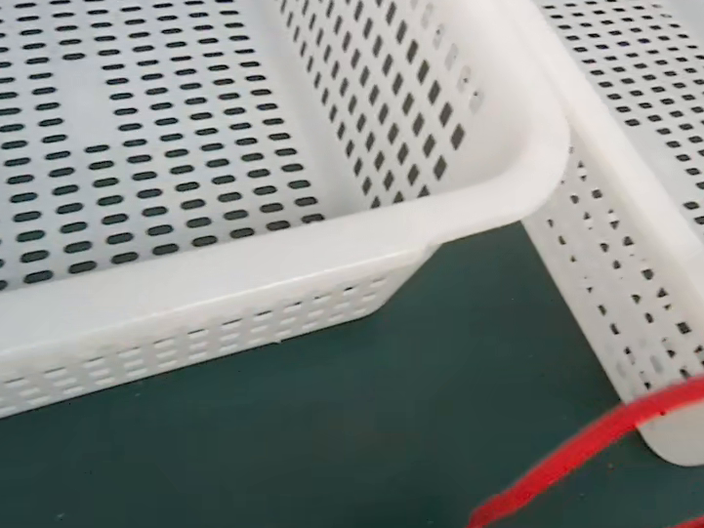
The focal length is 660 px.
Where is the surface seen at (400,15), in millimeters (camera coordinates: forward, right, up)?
(258, 19, 86)

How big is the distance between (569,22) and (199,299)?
1.097 ft

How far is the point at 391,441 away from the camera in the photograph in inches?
9.62

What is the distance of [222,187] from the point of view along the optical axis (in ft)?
0.976

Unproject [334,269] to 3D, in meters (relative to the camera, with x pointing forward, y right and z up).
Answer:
(0.159, -0.004, -0.002)

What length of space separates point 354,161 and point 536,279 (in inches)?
3.75

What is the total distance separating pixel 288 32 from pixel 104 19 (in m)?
0.091

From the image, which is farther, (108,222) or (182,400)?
(108,222)

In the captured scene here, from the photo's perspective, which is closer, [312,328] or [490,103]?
[490,103]

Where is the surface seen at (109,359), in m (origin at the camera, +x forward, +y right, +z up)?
(0.210, -0.075, -0.029)

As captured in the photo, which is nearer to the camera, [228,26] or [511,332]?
[511,332]

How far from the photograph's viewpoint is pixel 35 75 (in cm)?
32.3

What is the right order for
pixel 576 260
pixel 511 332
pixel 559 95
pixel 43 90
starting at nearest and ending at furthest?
pixel 559 95 → pixel 576 260 → pixel 511 332 → pixel 43 90

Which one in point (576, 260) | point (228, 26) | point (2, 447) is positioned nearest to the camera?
point (2, 447)

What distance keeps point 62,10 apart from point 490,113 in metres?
0.239

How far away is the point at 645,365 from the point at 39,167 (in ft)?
0.836

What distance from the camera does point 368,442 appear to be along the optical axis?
243 mm

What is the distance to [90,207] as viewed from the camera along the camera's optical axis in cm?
28.3

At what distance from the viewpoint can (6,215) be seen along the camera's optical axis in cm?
27.6

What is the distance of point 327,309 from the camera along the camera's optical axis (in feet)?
0.784

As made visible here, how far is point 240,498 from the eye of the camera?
227 millimetres

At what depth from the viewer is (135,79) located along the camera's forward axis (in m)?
0.328

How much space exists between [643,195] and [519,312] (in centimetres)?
10.8
